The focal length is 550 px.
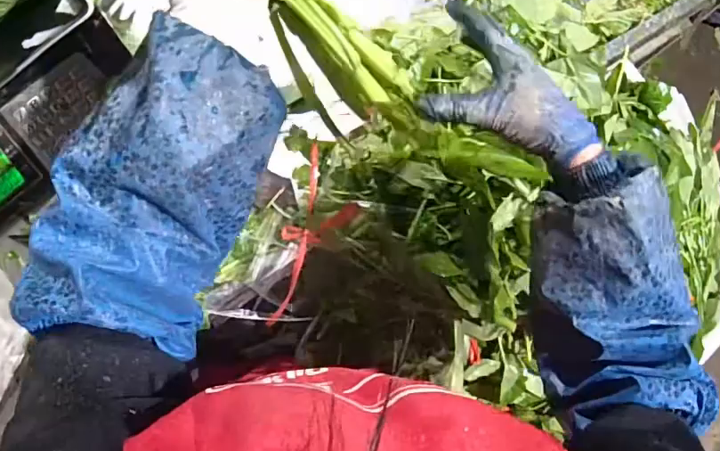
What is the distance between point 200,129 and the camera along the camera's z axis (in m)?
0.294

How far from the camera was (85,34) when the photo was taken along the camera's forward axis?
543 mm

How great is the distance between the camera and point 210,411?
265mm

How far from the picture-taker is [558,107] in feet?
1.164

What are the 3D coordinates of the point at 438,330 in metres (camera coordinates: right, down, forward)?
(0.094, 0.120, 0.635)

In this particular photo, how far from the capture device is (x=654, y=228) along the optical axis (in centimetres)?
33.4

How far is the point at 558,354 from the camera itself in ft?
1.463

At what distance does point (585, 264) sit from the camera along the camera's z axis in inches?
13.73

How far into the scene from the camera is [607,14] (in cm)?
71.7

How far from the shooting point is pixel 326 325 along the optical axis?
64.3cm
